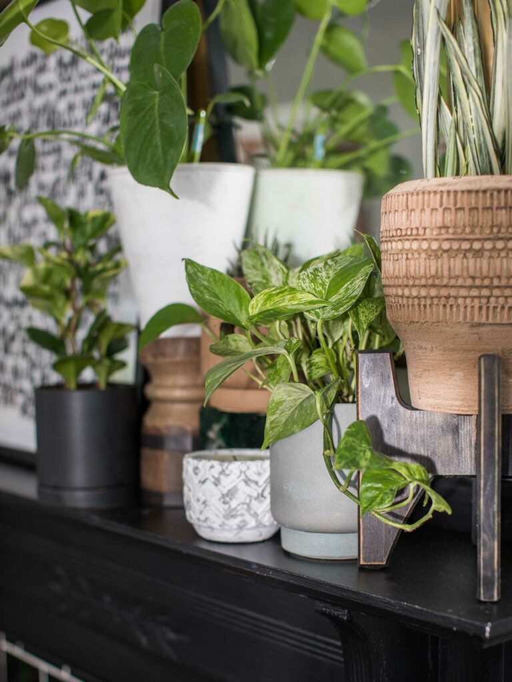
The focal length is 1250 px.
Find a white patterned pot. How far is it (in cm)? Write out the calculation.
Pixel: (229, 494)
Edge pixels: (200, 451), (259, 541)
Size in pixels = √((259 − 200)² + (541 − 451)²) = 108 px
True size ≈ 10.4 cm
Distance = focal length × true size ÷ size in pixels = 1250 × 10.4 ÷ 108 = 120.4 cm
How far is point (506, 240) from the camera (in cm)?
97.0
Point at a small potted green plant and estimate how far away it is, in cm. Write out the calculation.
Pixel: (309, 387)
Edge pixels: (265, 250), (356, 553)
Size in pixels = √((356 − 265)² + (553 − 250)²) = 316 px
True size ≈ 27.9 cm
Distance = focal length × true size ÷ size in pixels = 1250 × 27.9 ÷ 316 = 110.4 cm
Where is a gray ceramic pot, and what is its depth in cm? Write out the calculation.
Pixel: (313, 494)
Edge pixels: (306, 429), (318, 557)
Size in pixels = √((318 − 306)² + (557 − 429)²) = 129 px
True size ≈ 11.6 cm
Distance = focal length × true size ÷ size in pixels = 1250 × 11.6 ÷ 129 = 112.4 cm
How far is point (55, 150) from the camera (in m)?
1.665
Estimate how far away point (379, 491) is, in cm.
101.3
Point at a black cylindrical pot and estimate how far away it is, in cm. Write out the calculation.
Pixel: (87, 445)
Edge pixels: (85, 387), (90, 507)
Size in pixels = √((90 − 85)² + (507 − 387)²) = 120 px
True size ≈ 13.5 cm
Distance = focal length × true size ÷ size in pixels = 1250 × 13.5 ÷ 120 = 140.6 cm
